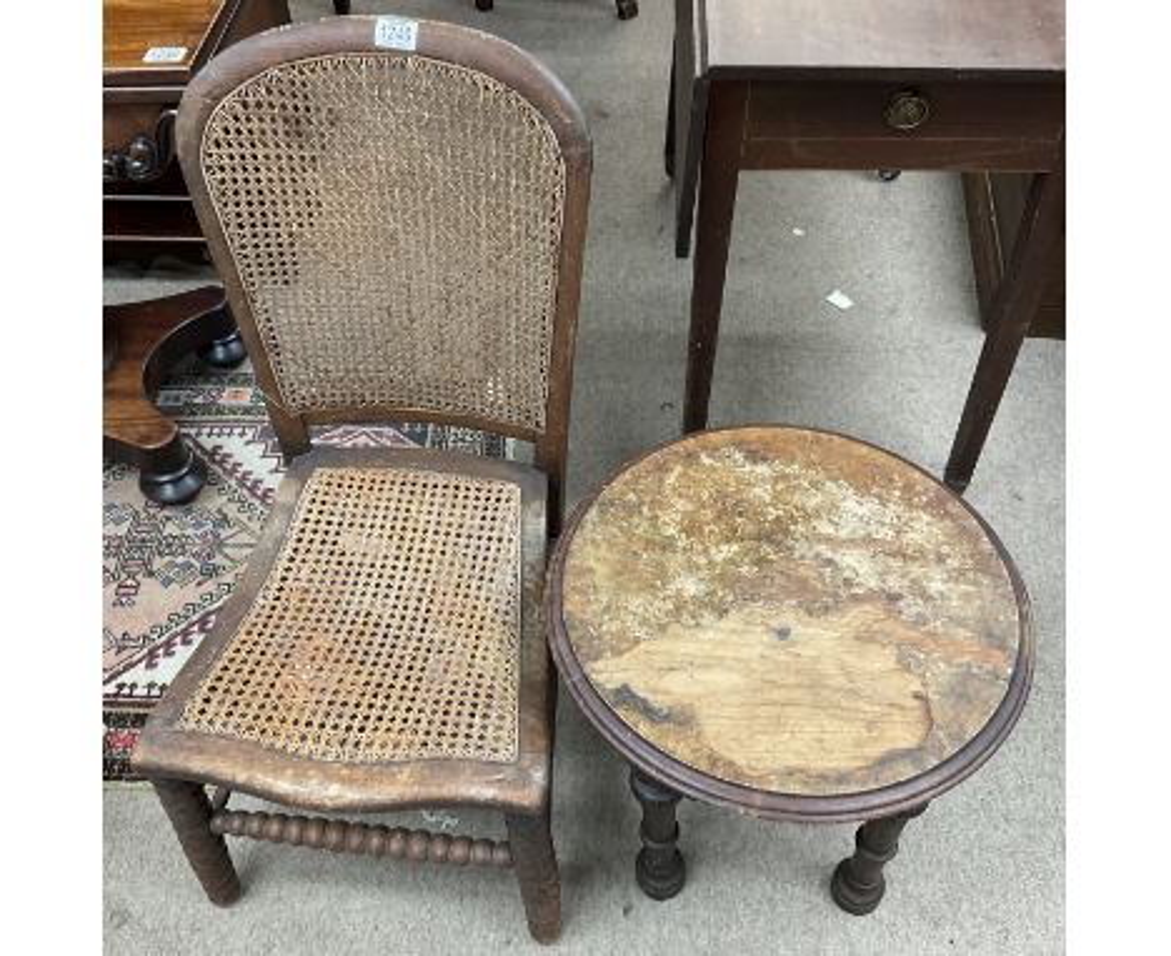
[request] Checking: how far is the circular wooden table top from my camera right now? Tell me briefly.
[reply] Close to 157 cm.
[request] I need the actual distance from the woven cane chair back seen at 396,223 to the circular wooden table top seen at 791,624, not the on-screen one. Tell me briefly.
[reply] 55 cm or so.
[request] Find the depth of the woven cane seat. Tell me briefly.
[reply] I'd estimate 166 cm.
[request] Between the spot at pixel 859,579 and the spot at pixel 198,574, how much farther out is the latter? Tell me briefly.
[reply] Looks like 55 cm.
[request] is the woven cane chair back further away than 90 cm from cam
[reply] Yes
